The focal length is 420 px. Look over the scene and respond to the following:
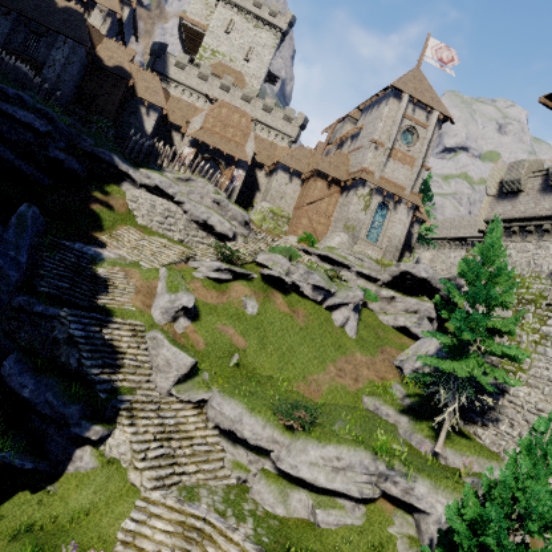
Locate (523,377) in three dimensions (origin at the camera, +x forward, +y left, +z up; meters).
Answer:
(19.81, -11.38, -4.57)

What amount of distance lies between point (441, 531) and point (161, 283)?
53.9ft

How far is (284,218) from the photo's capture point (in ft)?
134

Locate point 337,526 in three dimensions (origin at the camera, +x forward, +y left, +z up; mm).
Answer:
(14958, -2069, -8273)

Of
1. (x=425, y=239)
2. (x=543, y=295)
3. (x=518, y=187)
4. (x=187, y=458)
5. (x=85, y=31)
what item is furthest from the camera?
(x=425, y=239)

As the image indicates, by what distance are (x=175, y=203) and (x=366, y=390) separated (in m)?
18.1

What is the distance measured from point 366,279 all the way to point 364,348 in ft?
29.4

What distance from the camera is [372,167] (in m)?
37.0

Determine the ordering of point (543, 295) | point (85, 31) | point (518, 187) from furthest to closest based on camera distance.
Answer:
point (85, 31) → point (518, 187) → point (543, 295)

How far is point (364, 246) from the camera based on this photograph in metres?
37.1

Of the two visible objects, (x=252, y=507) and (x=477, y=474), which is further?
(x=477, y=474)

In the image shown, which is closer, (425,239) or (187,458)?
(187,458)

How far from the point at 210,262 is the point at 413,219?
79.0 feet

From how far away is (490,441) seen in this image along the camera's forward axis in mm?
19434

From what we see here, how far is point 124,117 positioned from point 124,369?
26.8 metres

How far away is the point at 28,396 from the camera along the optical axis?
15.6m

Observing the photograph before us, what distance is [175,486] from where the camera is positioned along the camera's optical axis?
1528 cm

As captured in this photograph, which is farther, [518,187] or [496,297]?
[518,187]

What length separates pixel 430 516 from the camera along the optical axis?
14709mm

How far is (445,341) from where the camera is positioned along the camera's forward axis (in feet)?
57.7

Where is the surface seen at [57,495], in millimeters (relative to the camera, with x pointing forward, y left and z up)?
(14595, 7079, -7033)

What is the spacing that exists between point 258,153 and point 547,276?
30.1 meters

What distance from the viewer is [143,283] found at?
22.4m
